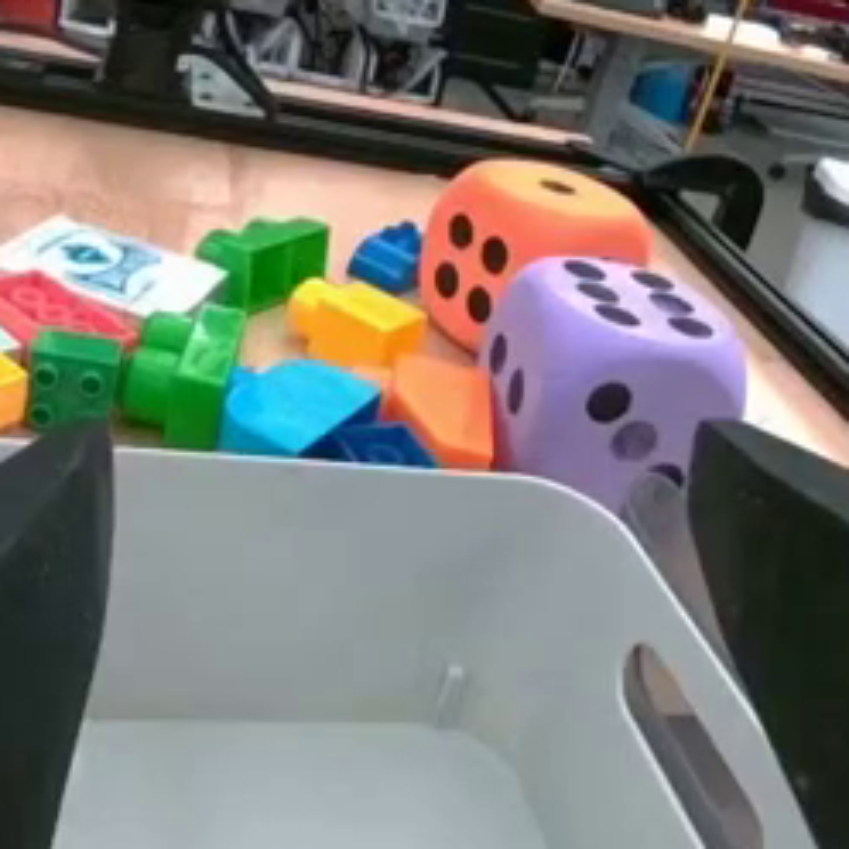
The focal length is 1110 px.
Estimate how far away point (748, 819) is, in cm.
21.6
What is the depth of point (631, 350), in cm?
38.2
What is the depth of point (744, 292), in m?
0.654
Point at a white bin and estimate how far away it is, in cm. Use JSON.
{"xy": [227, 648], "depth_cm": 28.0}
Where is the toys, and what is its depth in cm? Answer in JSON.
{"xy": [59, 354], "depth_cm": 38.0}
